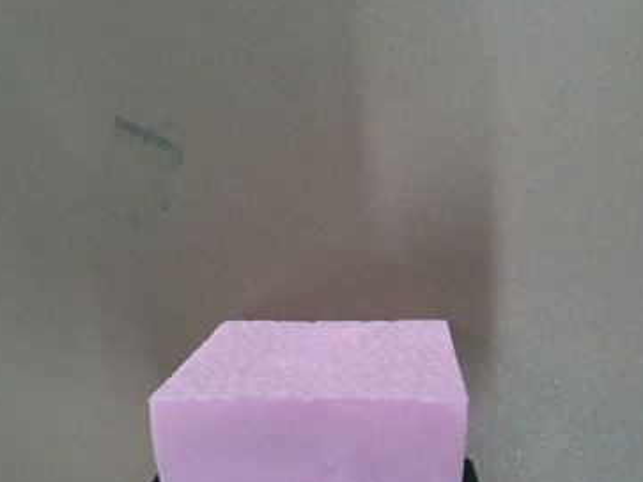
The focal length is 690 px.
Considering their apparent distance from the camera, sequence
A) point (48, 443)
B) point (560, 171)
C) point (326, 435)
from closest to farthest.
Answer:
point (326, 435)
point (560, 171)
point (48, 443)

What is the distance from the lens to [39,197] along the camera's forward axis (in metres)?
0.187

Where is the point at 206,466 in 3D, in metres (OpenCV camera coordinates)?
(-0.021, 0.042, 0.128)

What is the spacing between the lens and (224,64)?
6.99 inches

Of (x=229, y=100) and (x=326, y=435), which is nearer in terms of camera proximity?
(x=326, y=435)

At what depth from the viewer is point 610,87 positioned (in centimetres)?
16.8

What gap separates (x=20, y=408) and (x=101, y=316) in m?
0.036

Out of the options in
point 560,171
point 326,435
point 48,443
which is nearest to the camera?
point 326,435

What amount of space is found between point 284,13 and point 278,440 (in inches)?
4.17

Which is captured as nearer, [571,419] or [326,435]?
[326,435]

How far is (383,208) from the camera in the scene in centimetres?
17.8

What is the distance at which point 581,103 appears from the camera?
0.555 ft

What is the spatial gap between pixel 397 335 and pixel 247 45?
0.082 metres

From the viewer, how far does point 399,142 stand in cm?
17.5

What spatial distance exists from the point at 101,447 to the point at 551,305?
0.129m

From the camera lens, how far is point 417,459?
0.125 metres

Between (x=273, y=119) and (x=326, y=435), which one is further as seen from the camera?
(x=273, y=119)

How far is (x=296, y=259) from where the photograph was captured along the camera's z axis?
182 mm

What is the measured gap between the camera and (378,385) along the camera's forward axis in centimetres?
13.0

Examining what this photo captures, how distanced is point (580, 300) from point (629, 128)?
45mm

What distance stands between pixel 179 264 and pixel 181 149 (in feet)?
0.099

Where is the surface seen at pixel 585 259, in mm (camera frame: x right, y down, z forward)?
(68, 5, 173)

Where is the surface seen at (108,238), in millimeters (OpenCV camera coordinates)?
(-56, -1, 186)
